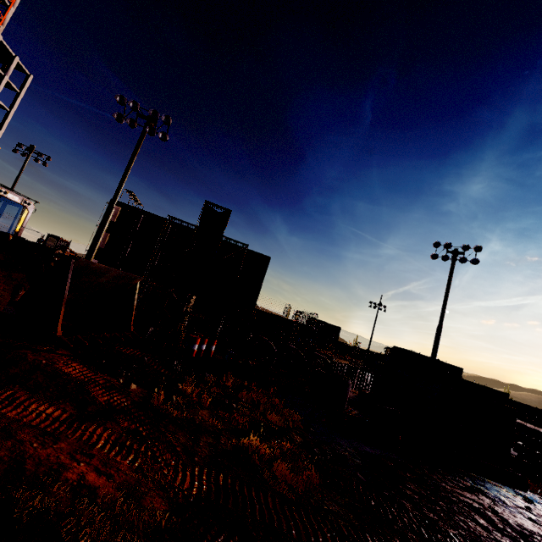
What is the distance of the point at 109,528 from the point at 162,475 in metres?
1.29

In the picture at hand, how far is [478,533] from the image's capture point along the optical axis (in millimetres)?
5531

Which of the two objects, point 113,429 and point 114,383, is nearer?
point 113,429

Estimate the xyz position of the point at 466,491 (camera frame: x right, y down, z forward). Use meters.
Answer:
(5.37, 6.07, 7.46)

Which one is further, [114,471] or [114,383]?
[114,383]

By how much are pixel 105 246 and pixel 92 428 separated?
42311 mm

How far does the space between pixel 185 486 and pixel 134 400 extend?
9.20 ft

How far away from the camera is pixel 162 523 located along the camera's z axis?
11.2 feet

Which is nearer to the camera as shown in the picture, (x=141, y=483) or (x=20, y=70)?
(x=141, y=483)

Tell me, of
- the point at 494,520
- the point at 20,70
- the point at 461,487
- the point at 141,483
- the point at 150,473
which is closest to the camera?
the point at 141,483

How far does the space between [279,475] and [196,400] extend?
3320mm

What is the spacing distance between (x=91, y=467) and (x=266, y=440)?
396 centimetres

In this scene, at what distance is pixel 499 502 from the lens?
23.9ft

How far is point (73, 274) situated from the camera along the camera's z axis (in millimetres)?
8016

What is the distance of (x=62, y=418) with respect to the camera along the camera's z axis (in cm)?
493

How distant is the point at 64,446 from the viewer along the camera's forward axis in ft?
13.8

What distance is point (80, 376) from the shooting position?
254 inches

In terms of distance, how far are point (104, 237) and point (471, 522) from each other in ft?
149

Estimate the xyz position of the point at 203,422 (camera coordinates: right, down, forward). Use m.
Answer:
(-1.61, 3.61, 6.48)

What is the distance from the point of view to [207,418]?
22.0 feet

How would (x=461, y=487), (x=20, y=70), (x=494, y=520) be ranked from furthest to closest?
(x=20, y=70) > (x=461, y=487) > (x=494, y=520)

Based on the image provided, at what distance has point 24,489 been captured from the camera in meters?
3.21

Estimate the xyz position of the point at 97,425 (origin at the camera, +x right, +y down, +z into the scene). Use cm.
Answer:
(-325, 290, 509)
